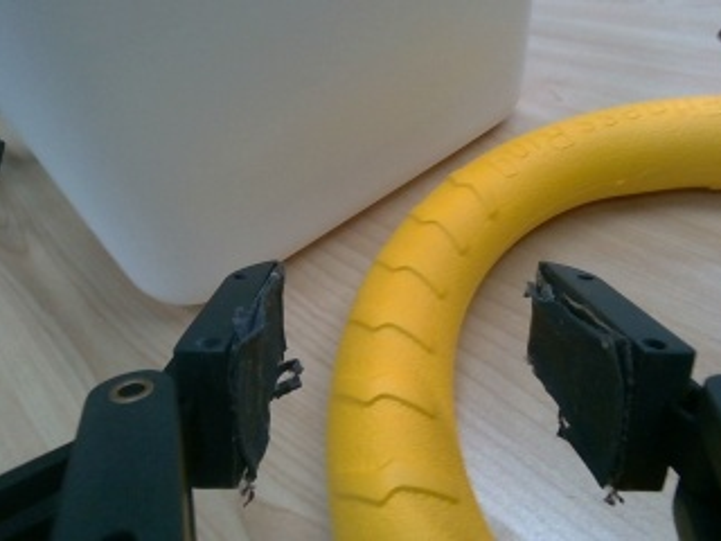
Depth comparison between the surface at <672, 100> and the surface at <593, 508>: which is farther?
The surface at <672, 100> is deeper.
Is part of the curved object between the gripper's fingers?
Yes, part of it lies between the two fingers.
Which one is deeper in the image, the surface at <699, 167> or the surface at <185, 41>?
Farther: the surface at <699, 167>
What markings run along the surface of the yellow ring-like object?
Wavy ridges and raised lettering
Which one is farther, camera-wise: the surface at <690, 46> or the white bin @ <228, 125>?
The surface at <690, 46> is the more distant one.
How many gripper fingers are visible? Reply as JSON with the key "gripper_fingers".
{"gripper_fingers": 2}
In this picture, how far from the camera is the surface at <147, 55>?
Estimated at 5.8 inches.
